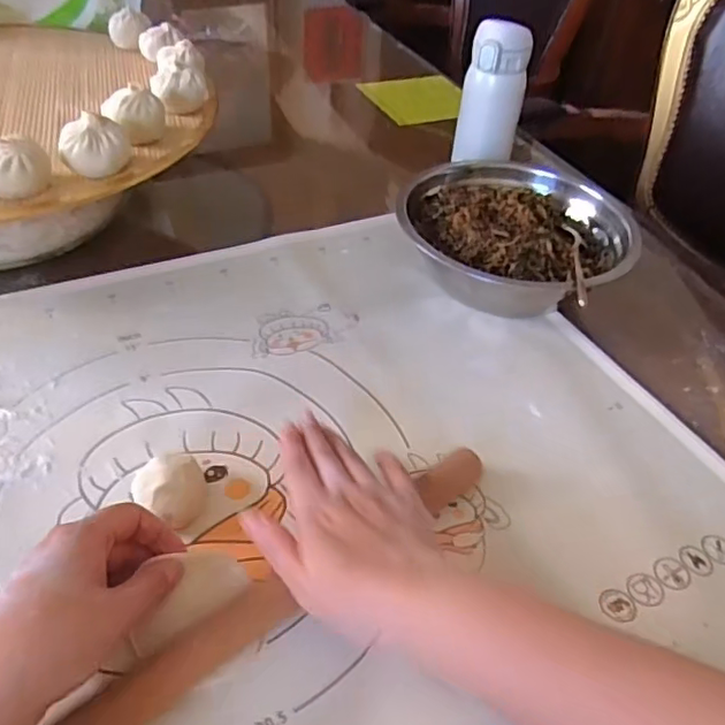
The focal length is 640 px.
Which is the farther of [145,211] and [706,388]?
[145,211]

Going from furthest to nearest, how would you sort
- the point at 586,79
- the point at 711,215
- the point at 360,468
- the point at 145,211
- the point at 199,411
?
the point at 586,79 > the point at 711,215 > the point at 145,211 > the point at 199,411 > the point at 360,468

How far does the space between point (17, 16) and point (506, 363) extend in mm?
606

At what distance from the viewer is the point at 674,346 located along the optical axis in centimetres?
54.3

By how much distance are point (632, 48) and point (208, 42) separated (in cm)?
145.9

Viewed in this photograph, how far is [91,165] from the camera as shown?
1.449 ft

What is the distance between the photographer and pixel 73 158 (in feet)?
1.429

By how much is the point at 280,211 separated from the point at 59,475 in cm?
36.5

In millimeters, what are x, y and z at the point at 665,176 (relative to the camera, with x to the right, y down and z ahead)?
(548, -336, 1163)

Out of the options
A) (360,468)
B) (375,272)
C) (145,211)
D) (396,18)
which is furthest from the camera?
(396,18)

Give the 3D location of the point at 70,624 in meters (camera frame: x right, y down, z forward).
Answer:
(-0.125, 0.113, 0.276)

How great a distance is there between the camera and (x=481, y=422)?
0.470 metres

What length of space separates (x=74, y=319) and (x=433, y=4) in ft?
4.745

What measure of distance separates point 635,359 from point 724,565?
0.607ft

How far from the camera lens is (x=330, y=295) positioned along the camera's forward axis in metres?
0.567

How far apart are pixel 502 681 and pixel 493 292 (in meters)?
0.319

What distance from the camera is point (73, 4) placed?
2.195ft

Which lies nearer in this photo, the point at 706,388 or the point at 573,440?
the point at 573,440

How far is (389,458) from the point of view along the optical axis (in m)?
0.408

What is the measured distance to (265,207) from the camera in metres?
0.680

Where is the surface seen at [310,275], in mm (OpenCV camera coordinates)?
(-48, -79, 584)

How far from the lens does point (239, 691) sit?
1.074 ft
